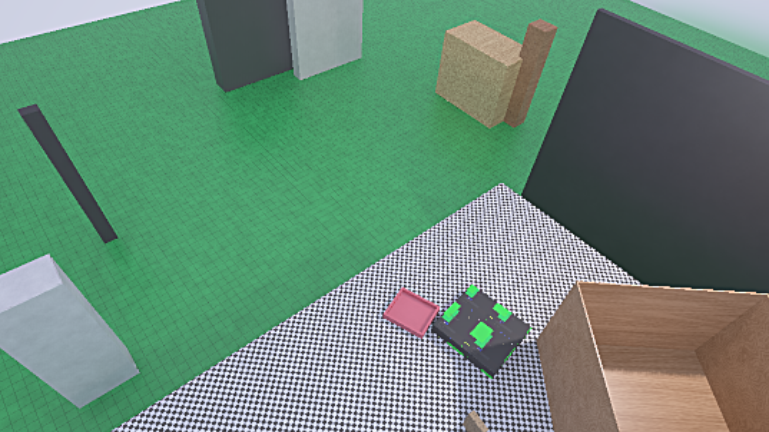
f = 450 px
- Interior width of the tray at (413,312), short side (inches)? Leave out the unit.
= 3
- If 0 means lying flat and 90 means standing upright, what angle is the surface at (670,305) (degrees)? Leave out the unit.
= 90
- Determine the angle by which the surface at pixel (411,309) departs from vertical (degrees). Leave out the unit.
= 90
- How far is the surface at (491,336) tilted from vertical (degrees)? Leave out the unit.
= 90
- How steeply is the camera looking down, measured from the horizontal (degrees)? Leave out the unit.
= 47
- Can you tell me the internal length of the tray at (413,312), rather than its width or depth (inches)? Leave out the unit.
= 4
